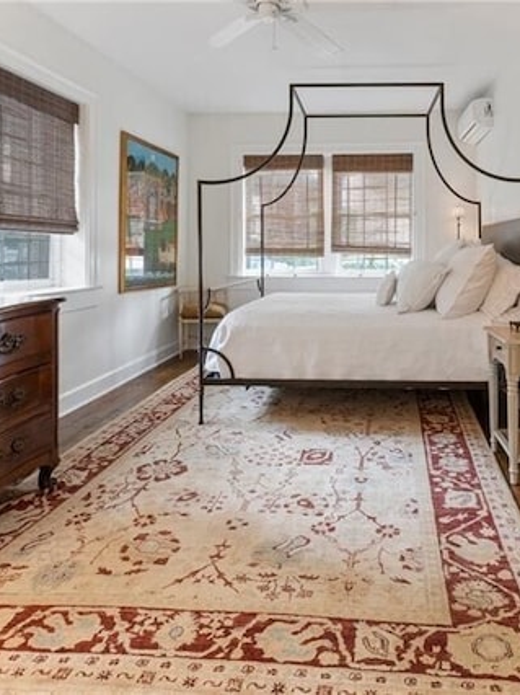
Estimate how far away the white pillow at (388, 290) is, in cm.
484.0
